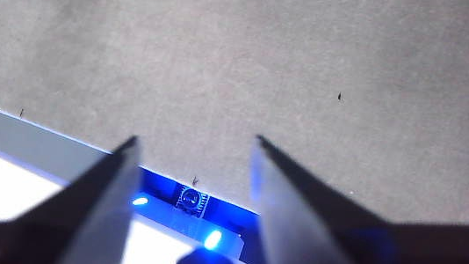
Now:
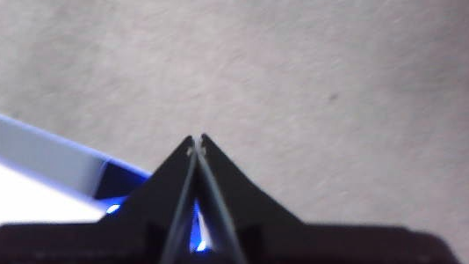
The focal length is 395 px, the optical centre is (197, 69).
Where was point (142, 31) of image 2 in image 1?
[147, 30]
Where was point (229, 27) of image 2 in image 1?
[234, 27]
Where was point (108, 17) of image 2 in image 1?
[113, 16]
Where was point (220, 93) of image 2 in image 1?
[224, 93]
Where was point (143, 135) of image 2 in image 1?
[148, 134]
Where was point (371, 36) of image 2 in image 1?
[377, 35]
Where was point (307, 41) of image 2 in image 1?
[312, 41]
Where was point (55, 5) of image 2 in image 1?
[60, 5]
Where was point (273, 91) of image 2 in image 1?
[278, 91]
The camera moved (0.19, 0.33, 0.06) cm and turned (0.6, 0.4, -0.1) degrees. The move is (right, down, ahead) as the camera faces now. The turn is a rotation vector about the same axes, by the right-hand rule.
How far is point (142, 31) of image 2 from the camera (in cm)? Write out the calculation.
Same point in image 1: (147, 30)
Lens distortion: small
With the camera's turn undone = (147, 30) rotated by (-0.6, -0.4, 0.1) degrees = (144, 34)
Disparity in y = 34 - 31 = 3 px, too small to triangulate
Depth by eye ≈ 43.5 cm
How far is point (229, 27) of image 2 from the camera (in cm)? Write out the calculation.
Same point in image 1: (234, 27)
Lens distortion: small
With the camera's turn undone = (234, 27) rotated by (-0.6, -0.4, 0.1) degrees = (231, 31)
Disparity in y = 31 - 27 = 4 px, too small to triangulate
Depth by eye ≈ 41.1 cm
